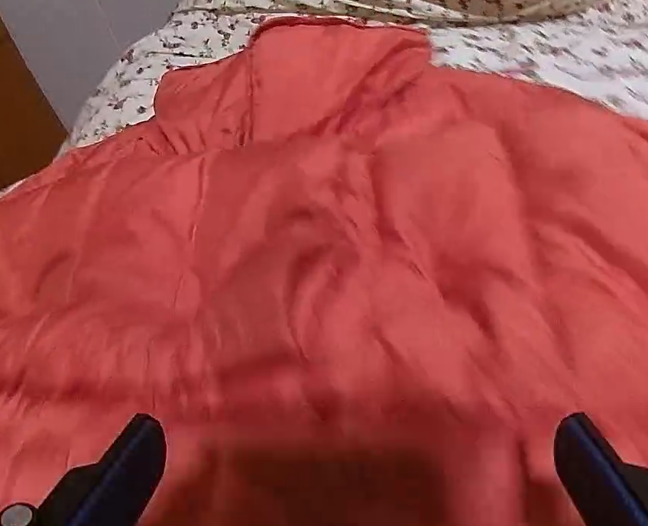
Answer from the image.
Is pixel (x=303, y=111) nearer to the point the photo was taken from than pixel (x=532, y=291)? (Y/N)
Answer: N.
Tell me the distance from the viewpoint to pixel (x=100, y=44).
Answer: 134 centimetres.
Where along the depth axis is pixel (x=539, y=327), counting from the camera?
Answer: 14 centimetres.
